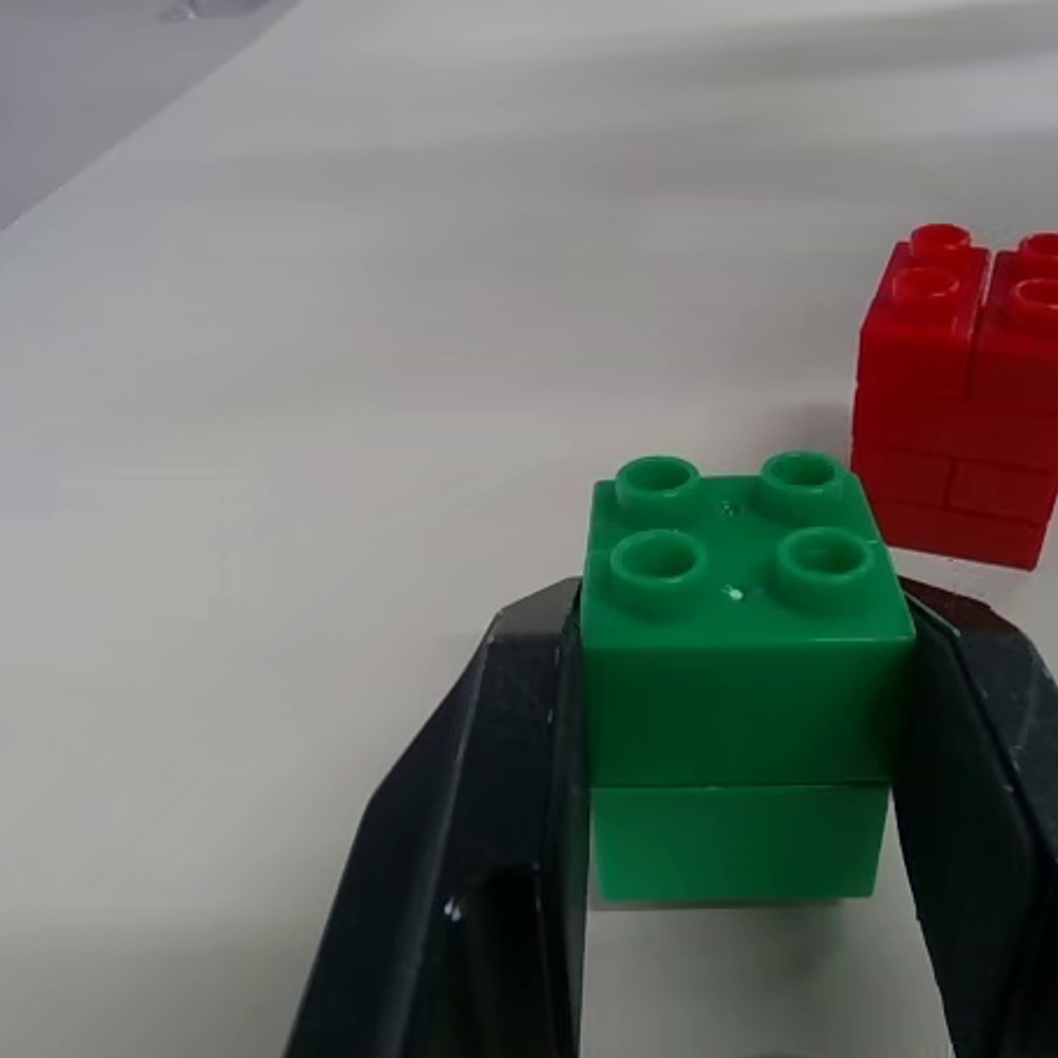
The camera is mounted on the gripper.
Before I do anything, I need to know how wide the green block near (746,665) is. If something is missing from the image, reply "skip". 2.9 centimetres
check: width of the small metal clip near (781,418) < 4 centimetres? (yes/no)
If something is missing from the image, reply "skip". skip
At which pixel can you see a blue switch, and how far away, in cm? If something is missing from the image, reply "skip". skip
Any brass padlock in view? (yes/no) No
